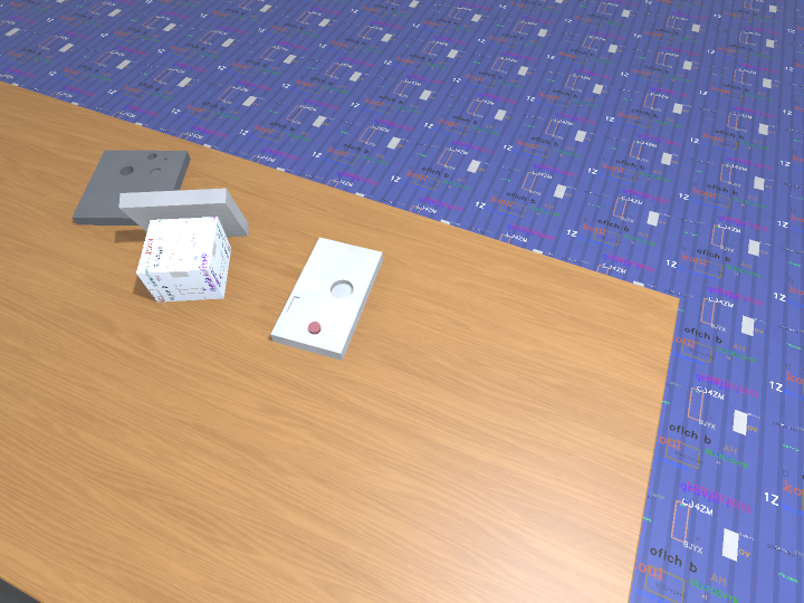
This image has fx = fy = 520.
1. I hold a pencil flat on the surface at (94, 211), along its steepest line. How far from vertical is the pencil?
89 deg.
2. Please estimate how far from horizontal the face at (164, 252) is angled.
0 deg.
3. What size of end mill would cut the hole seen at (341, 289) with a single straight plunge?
3.3 centimetres.
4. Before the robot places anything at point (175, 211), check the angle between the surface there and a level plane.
73 deg.
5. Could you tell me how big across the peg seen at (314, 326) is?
1.7 centimetres.
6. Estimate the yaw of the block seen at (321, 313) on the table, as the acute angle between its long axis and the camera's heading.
17 deg.
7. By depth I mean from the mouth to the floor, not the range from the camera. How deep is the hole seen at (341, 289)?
1.0 centimetres.
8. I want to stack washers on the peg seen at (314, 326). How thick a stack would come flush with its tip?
0.7 centimetres.
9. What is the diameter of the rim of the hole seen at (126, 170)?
2.3 centimetres.
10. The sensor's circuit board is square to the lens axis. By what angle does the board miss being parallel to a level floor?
33 deg.
